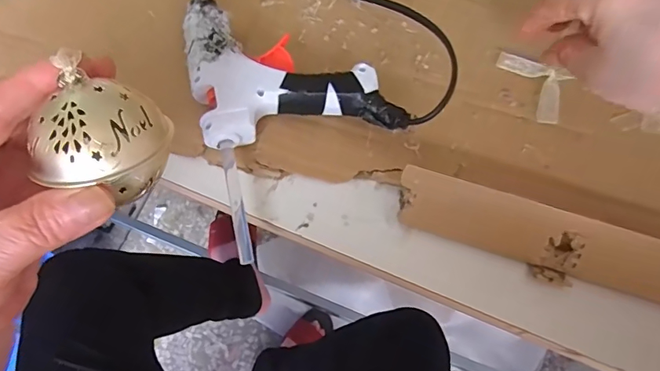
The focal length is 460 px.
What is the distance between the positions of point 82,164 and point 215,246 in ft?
2.39

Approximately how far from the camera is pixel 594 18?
0.774ft

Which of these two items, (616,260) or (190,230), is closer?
(616,260)

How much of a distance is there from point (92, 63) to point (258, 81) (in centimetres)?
10.5

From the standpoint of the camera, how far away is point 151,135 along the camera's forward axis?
17.9 centimetres

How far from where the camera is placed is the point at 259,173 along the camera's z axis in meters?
0.28

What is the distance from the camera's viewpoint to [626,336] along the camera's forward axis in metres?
0.28

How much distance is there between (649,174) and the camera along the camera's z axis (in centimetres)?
28.8

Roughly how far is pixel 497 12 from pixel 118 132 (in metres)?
0.29

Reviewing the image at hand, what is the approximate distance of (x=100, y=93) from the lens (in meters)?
0.17

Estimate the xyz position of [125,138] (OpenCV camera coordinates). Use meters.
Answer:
(-0.078, -0.018, 0.169)

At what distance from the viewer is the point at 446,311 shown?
0.94m

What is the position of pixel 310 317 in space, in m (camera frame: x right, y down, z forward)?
(-0.045, 0.284, 0.976)

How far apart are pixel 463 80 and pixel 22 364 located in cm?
48.9

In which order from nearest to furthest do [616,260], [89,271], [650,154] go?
1. [616,260]
2. [650,154]
3. [89,271]

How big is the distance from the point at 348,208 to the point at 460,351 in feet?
2.67

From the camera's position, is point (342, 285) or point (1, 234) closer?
point (1, 234)

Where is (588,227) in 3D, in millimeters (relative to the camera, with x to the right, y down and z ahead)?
(137, 23, 266)

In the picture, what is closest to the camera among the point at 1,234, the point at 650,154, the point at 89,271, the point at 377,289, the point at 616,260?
the point at 1,234

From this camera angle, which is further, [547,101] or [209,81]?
[547,101]

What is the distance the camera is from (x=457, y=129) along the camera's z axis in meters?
0.30

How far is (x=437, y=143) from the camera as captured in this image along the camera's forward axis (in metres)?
0.30

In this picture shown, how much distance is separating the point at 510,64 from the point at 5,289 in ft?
1.04
